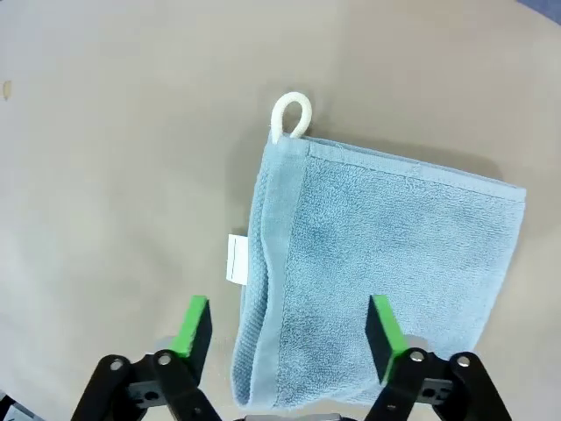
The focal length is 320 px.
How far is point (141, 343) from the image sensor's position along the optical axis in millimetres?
248

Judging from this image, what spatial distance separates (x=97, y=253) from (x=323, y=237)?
178 mm

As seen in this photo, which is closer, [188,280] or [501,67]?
[501,67]

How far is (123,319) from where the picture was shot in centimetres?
24.3

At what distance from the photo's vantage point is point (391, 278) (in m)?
0.193

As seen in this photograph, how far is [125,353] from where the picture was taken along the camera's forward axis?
0.256 m

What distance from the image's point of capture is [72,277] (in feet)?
0.780

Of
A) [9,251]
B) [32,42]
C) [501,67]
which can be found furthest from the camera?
[9,251]

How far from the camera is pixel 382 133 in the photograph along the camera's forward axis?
178mm

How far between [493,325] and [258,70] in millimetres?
257

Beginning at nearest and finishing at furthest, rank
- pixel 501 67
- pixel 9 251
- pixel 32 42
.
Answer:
pixel 501 67 < pixel 32 42 < pixel 9 251

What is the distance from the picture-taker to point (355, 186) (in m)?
0.176

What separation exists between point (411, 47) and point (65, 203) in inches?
10.85

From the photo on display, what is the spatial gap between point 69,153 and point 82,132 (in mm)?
22

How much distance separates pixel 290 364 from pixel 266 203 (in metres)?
0.106

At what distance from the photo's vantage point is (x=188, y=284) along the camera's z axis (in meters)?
0.223

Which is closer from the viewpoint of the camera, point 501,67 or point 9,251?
point 501,67

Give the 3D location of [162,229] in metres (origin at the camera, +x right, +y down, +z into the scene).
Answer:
(-0.083, 0.009, 0.212)

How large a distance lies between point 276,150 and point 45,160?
197 mm

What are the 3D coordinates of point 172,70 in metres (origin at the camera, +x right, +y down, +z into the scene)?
(-0.070, -0.093, 0.180)

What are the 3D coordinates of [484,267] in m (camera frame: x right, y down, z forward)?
(0.139, 0.036, 0.184)

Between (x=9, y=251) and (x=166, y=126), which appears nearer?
(x=166, y=126)

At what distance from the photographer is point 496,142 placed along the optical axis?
6.65 inches
